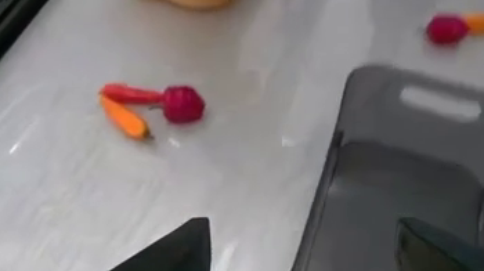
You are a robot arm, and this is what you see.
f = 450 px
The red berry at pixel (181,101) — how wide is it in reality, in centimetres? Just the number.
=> 3.4
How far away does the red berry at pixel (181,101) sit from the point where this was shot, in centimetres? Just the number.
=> 36.5
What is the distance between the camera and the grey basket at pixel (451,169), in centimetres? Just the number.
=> 36.2
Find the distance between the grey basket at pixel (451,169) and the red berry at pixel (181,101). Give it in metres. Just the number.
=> 0.226
